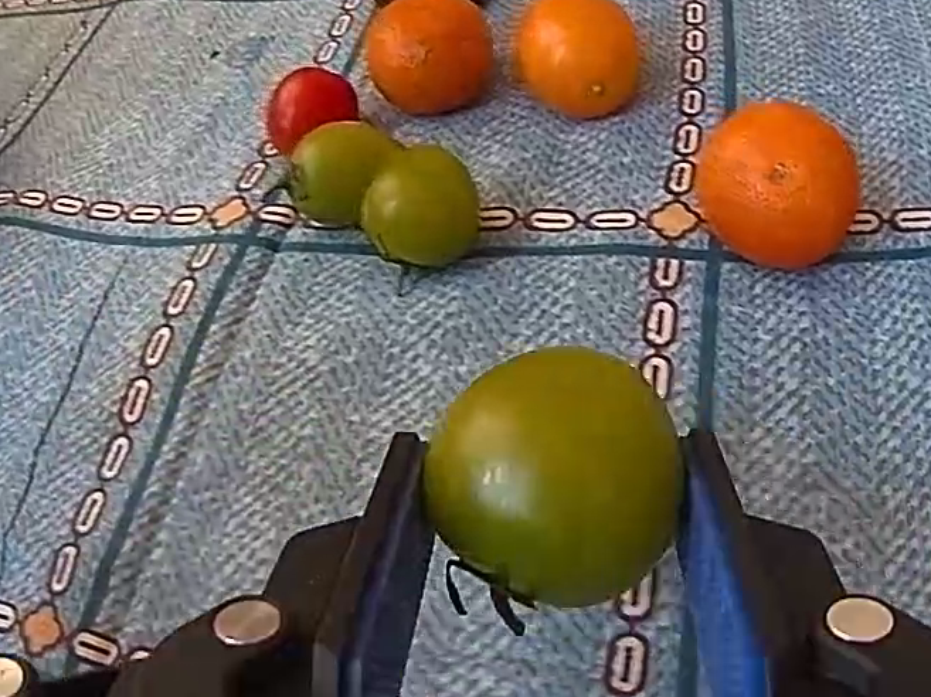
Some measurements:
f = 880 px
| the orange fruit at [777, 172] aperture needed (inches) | 1.5 |
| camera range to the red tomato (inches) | 9.6 |
